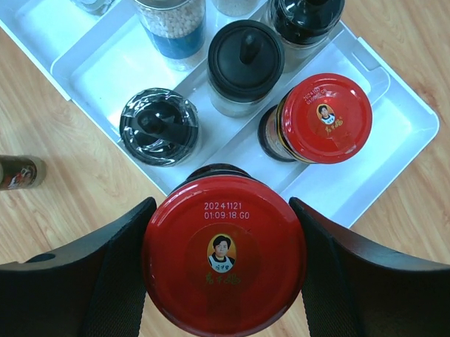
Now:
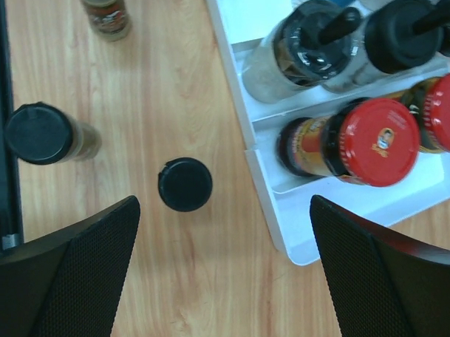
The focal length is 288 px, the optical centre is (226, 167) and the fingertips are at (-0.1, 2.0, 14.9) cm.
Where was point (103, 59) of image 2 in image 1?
[40, 203]
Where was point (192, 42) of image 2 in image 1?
[98, 147]
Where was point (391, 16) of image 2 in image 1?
[218, 55]
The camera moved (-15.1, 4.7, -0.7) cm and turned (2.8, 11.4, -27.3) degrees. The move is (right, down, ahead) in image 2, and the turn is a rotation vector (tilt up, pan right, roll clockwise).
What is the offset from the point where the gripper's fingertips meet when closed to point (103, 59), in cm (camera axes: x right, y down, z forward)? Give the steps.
Match in image 1: (40, 203)
Lens distortion: small
Corrected for the turn = (40, 203) rotated by (-2.8, -11.4, 27.3) degrees = (-51, 104)
Shift in x = -51 − 103 = -154 px
Pixels from centre = -51 − 226 = -277 px
Depth = (focal length × move right − pixels from centre × move ahead) / shift = (288 × (-15.1) − (-277) × (-0.7)) / (-154) = (-4348.8 − 193.9) / (-154) = -4542.7 / (-154) = 29.5 cm
Right of the camera ≈ -12.7 cm
Down from the camera ≈ -11.3 cm
From the fingertips = (right, down, depth) − fingertips = (-12.7, -11.3, 29.5) − (-0.1, 2.0, 14.9) = (-12.6, -13.3, 14.6) cm
Between the fingers? no
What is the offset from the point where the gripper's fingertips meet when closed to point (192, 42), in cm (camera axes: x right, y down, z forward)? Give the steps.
Match in image 1: (98, 147)
Lens distortion: small
Corrected for the turn = (98, 147) rotated by (-2.8, -11.4, 27.3) degrees = (49, 83)
Shift in x = 49 − 192 = -143 px
Pixels from centre = 49 − 226 = -177 px
Depth = (focal length × move right − pixels from centre × move ahead) / shift = (288 × (-15.1) − (-177) × (-0.7)) / (-143) = (-4348.8 − 123.9) / (-143) = -4472.7 / (-143) = 31.3 cm
Right of the camera ≈ -3.7 cm
Down from the camera ≈ -13.8 cm
From the fingertips = (right, down, depth) − fingertips = (-3.7, -13.8, 31.3) − (-0.1, 2.0, 14.9) = (-3.6, -15.8, 16.4) cm
Between the fingers? no
